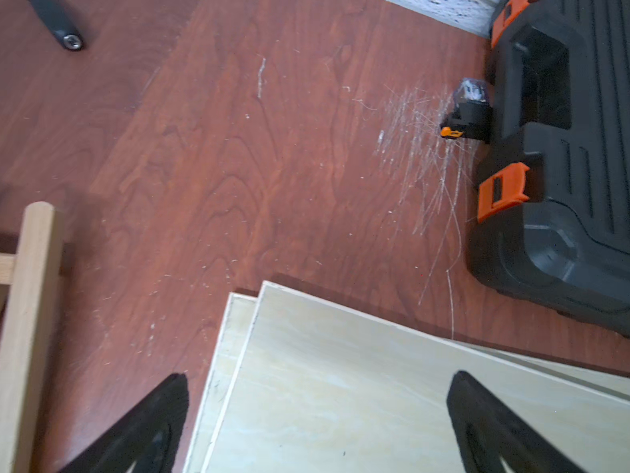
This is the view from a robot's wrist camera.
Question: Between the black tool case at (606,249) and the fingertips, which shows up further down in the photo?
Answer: The fingertips.

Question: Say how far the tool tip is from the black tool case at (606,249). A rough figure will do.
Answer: About 0.24 m.

